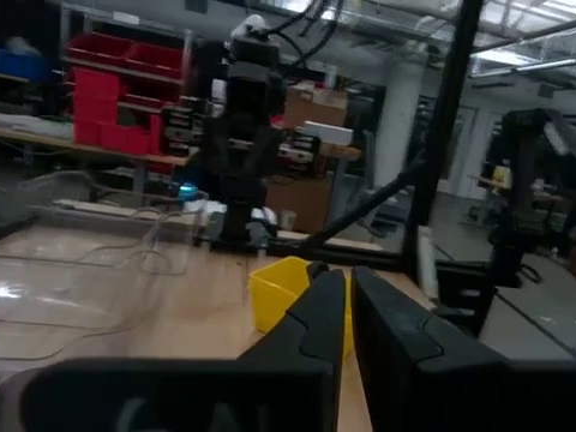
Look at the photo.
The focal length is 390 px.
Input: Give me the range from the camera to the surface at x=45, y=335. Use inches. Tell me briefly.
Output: It's about 16.2 inches away.
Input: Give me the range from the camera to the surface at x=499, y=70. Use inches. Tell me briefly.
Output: It's about 175.4 inches away.
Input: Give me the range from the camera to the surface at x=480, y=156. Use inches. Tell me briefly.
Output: It's about 180.8 inches away.
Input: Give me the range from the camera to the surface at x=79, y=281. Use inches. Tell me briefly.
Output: It's about 20.7 inches away.
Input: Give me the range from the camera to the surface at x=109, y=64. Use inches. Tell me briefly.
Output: It's about 135.1 inches away.
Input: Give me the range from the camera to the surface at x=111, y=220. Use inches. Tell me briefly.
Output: It's about 27.0 inches away.
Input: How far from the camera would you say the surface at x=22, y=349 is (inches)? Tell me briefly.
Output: Looks like 15.1 inches.
